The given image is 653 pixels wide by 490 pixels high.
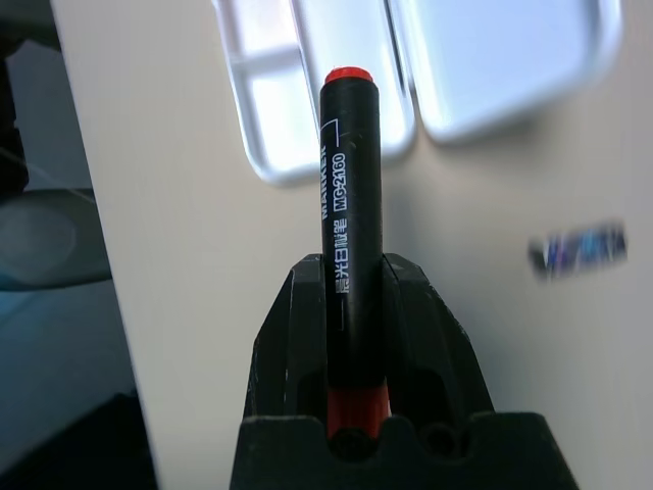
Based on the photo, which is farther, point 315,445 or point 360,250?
point 360,250

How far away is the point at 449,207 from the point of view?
0.717ft

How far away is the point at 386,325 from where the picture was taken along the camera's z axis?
10.9 centimetres

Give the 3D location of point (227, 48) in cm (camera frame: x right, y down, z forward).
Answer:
(-5.1, -10.5, 21.5)

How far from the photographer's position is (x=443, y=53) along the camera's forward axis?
0.621 feet

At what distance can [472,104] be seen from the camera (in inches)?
7.07

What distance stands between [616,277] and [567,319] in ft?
0.11

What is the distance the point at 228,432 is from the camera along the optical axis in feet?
0.76

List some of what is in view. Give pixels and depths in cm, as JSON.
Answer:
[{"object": "marker", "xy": [352, 203], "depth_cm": 11.9}]

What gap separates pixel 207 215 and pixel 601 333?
0.23m

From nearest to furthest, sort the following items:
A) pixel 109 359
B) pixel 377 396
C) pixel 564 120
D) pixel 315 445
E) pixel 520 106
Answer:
pixel 315 445
pixel 377 396
pixel 520 106
pixel 564 120
pixel 109 359

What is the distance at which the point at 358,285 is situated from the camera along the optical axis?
11.6cm

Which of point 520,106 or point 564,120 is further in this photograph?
point 564,120

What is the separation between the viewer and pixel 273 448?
6.2 centimetres

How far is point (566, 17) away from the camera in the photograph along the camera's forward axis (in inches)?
5.22

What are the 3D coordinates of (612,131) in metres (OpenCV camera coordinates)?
(0.155, -0.060, 0.211)

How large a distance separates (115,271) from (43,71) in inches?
37.63

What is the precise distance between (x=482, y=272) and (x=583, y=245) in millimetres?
56
